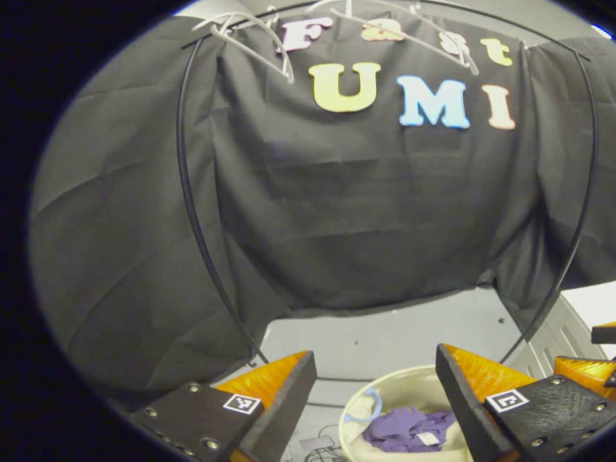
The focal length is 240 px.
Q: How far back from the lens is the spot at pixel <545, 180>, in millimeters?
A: 646 millimeters
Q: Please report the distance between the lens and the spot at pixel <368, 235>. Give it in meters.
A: 1.031 meters
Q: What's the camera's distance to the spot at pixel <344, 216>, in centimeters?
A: 101.1 centimeters
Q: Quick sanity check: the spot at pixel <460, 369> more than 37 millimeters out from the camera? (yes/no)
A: Yes
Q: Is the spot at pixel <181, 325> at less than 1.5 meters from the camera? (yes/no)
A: Yes
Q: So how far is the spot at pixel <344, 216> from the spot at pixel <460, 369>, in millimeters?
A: 940 millimeters
